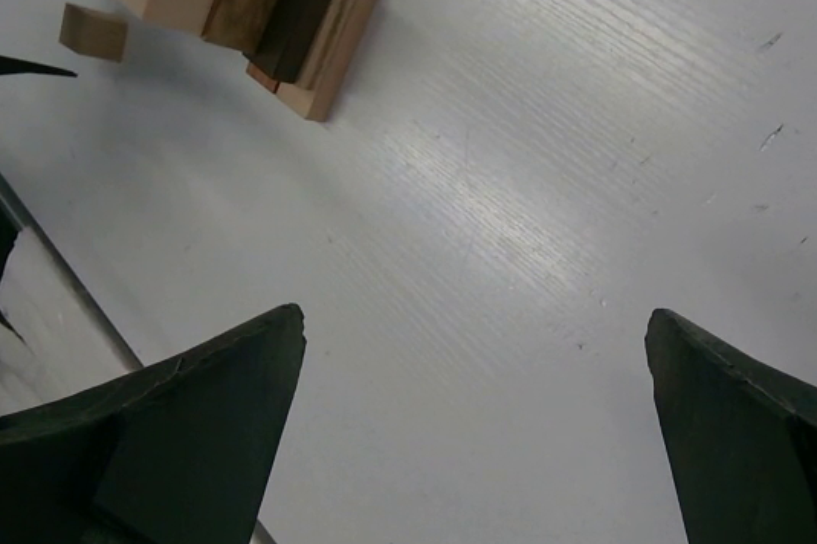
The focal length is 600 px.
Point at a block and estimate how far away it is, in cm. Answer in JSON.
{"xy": [93, 31], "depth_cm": 42.5}
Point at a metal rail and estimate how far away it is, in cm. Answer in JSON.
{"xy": [84, 294], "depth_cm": 49.3}
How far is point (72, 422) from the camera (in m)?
0.077
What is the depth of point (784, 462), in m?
0.077
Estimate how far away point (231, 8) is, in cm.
28.6
